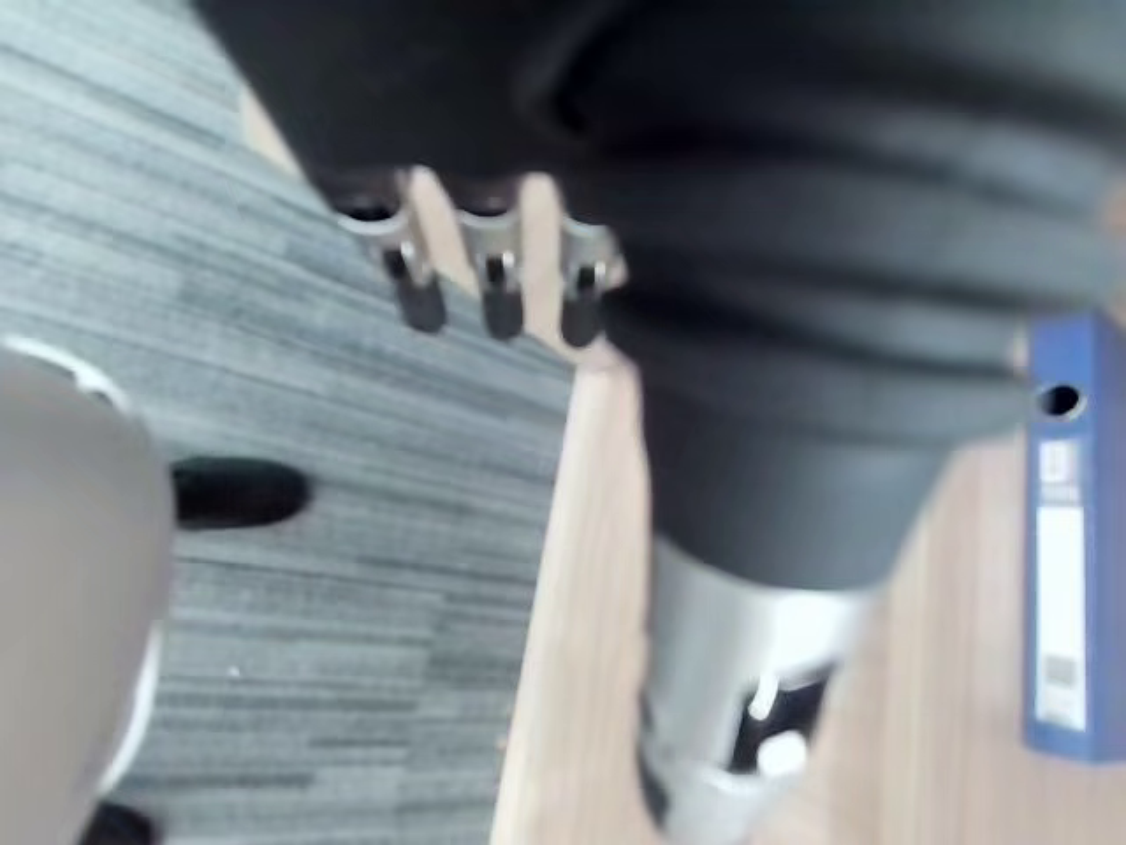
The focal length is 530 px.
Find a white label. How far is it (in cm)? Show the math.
Location: (1061, 580)
Edge pixels: (1060, 507), (1060, 724)
Apparent span = 724 - 507 = 217 px
Actual span ≈ 13.2 cm
Depth = focal length · actual span / apparent span = 530 · 13.2 / 217 = 32.2 cm
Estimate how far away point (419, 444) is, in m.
0.587
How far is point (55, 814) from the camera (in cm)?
13.7
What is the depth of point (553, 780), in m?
0.564
